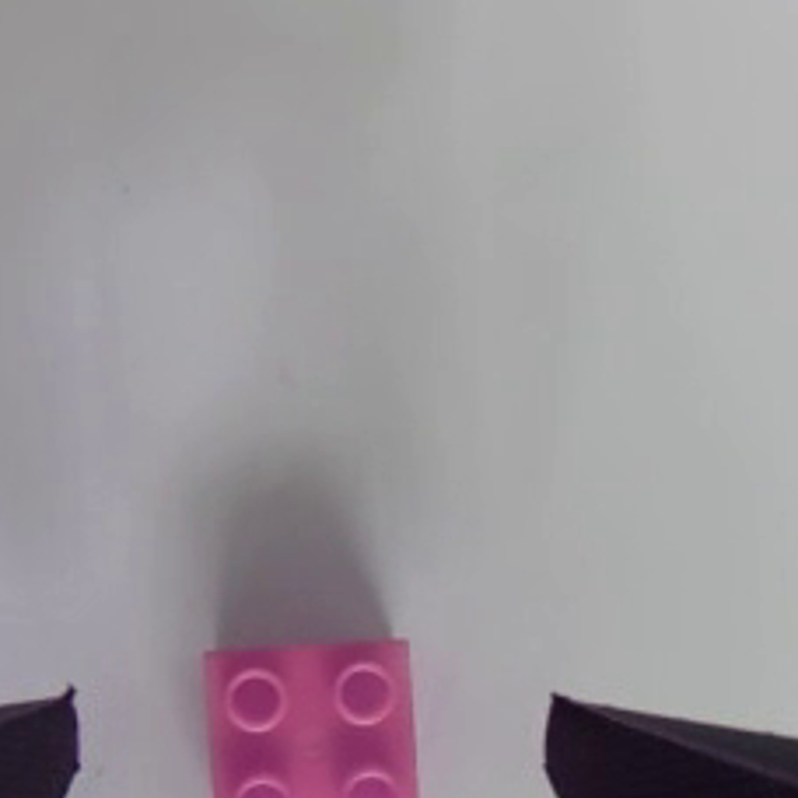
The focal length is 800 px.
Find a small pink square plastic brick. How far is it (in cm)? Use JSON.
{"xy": [309, 712], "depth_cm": 11.8}
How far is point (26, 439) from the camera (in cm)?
14.4
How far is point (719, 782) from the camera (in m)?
0.065
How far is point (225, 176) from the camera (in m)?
0.155
